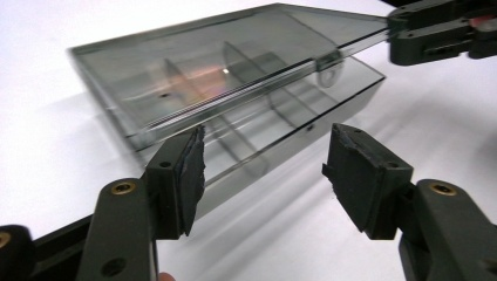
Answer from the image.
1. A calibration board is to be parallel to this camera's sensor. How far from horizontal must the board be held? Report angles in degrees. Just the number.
41
